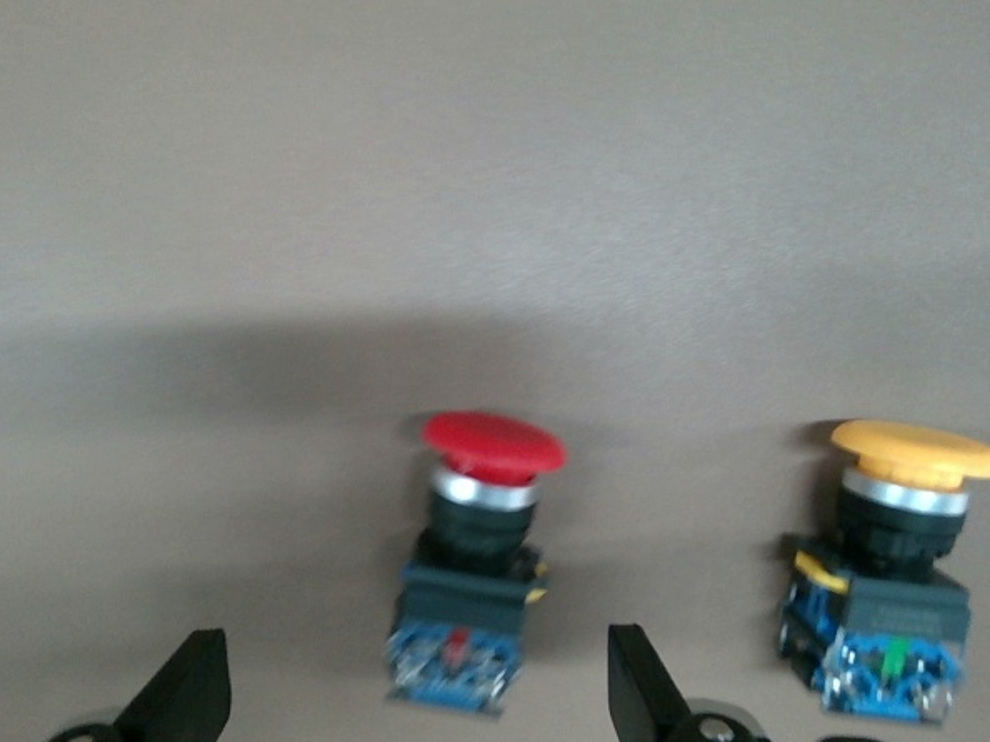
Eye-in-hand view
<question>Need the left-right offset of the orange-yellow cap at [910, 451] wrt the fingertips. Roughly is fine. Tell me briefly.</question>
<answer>Best guess: 127 mm to the right.</answer>
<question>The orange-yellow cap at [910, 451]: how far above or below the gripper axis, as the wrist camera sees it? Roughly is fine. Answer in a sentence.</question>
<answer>You need 47 mm up.</answer>
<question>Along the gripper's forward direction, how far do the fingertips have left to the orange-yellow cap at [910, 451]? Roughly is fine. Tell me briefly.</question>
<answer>6 mm forward.</answer>
